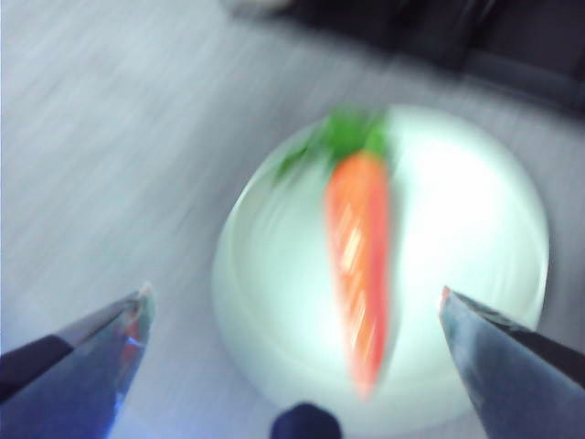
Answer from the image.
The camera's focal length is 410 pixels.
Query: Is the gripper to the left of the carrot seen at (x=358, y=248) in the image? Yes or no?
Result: yes
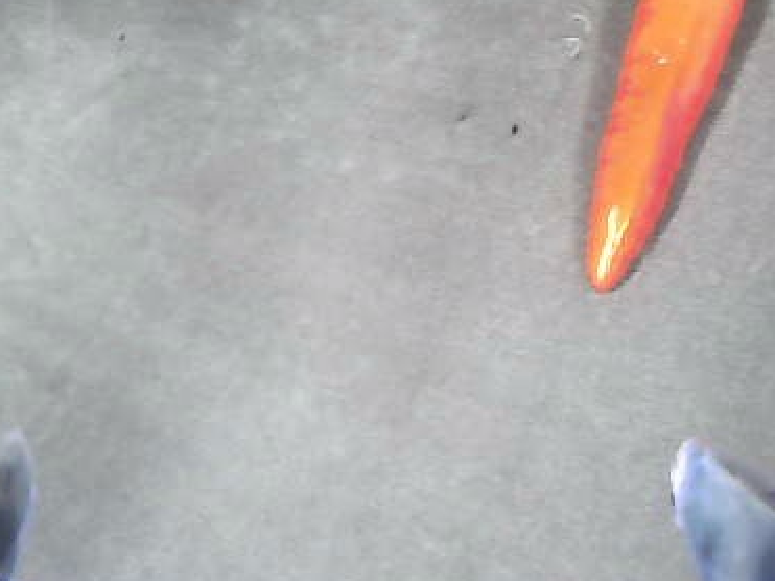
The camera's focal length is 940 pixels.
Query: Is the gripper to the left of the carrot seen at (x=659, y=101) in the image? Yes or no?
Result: yes
